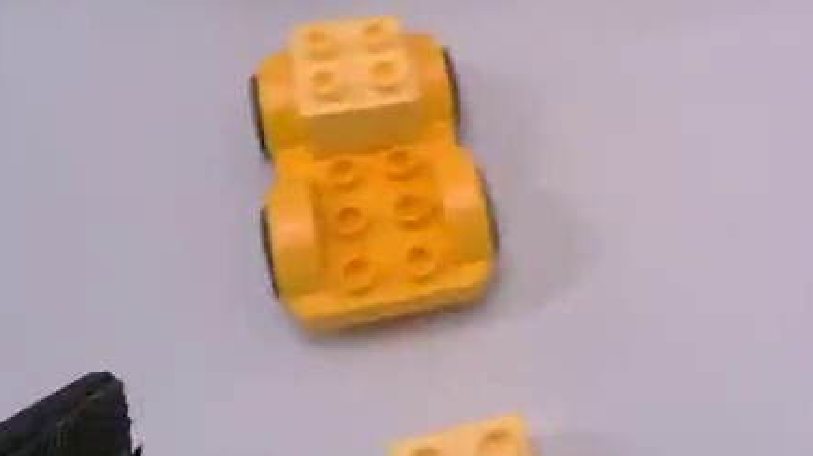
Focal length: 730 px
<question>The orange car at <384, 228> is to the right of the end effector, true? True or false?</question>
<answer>False.</answer>
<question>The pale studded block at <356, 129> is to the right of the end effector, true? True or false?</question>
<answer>False.</answer>
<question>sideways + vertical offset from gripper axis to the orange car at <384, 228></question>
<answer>Left by 2.5 cm, down by 3.3 cm.</answer>
